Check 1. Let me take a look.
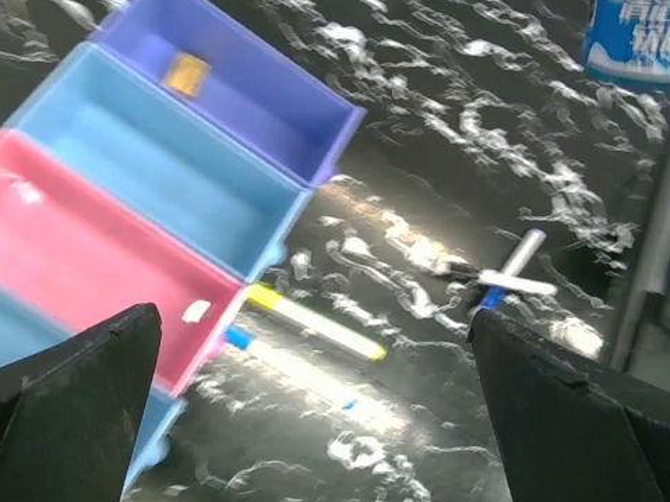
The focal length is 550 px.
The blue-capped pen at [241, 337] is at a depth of 39 centimetres.
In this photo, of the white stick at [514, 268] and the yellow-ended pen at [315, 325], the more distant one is the white stick.
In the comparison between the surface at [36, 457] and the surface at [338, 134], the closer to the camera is the surface at [36, 457].
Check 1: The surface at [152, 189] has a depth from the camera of 39 centimetres.
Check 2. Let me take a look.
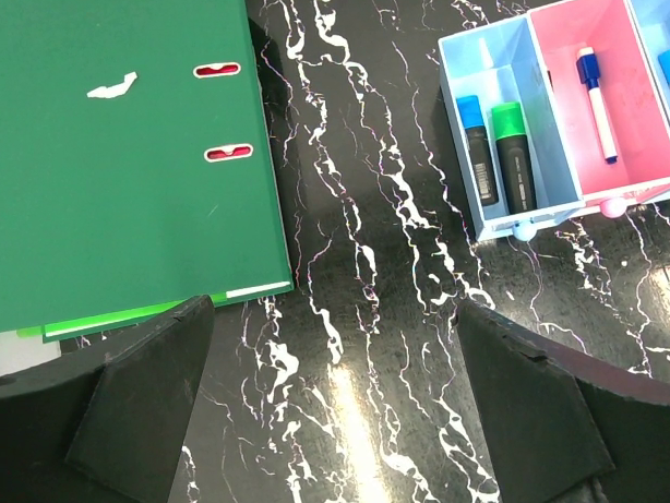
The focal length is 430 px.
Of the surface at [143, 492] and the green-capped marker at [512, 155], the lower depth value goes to the surface at [143, 492].
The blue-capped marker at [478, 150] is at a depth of 39 centimetres.
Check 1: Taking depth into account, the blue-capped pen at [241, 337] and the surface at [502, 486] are 26 centimetres apart.
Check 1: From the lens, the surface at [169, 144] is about 40 centimetres away.
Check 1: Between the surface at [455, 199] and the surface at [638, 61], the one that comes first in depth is the surface at [638, 61].
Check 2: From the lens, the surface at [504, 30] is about 36 centimetres away.
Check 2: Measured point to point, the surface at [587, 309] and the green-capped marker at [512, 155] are 15 centimetres apart.
